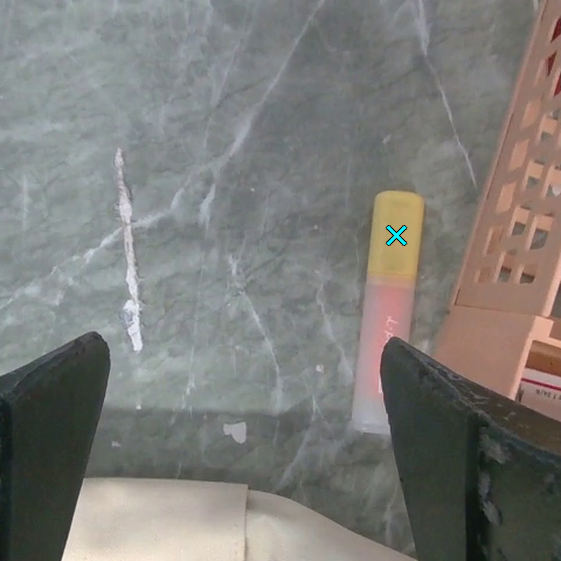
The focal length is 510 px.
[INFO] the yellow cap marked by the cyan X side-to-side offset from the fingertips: 2.7 inches to the right
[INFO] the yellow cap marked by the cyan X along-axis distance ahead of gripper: 3.5 inches
